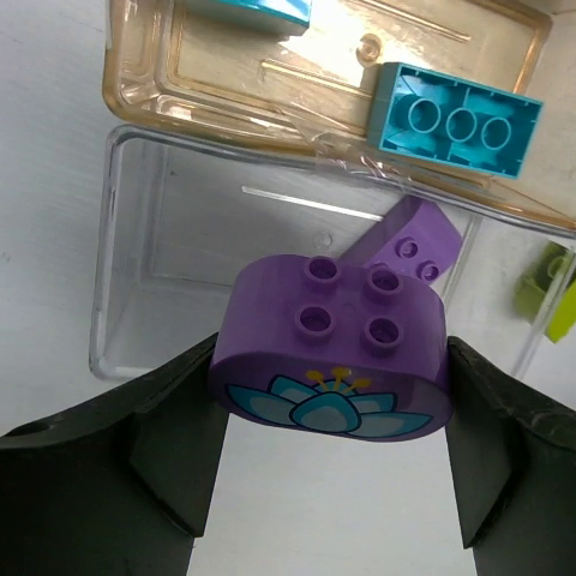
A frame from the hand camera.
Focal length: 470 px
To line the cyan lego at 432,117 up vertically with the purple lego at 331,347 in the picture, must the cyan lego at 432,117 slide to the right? No
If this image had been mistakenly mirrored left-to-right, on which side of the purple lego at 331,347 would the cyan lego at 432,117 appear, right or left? Left
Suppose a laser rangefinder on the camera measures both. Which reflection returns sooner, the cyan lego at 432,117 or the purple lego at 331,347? The purple lego
